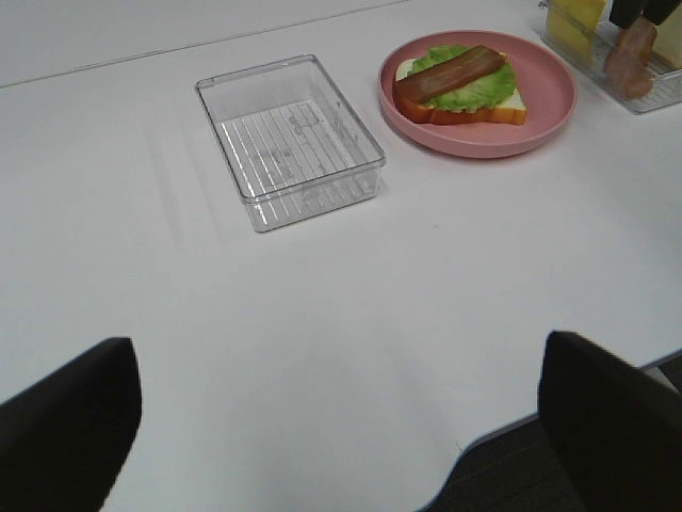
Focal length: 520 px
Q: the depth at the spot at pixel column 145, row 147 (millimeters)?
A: 552 millimeters
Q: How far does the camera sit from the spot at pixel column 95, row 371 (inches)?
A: 3.9 inches
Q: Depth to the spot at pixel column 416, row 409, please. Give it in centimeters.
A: 36.4 centimeters
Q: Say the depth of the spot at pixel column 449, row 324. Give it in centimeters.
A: 40.8 centimeters
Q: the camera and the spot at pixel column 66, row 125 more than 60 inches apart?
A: No
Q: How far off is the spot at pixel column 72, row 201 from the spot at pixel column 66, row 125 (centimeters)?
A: 12.4 centimeters
